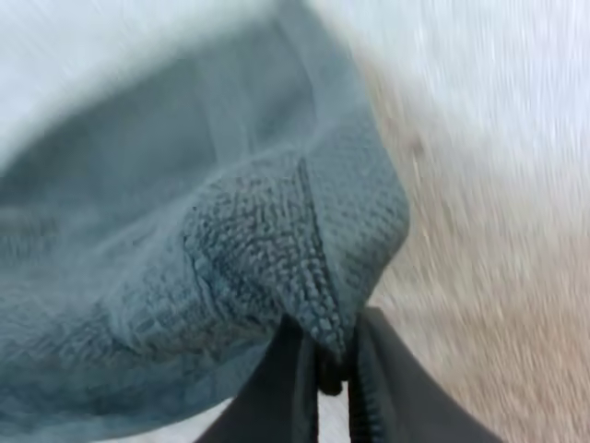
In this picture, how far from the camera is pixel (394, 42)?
about 12 inches

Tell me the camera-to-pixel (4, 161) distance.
about 14 inches

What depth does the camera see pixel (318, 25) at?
about 13 inches

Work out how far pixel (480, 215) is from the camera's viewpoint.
about 11 inches

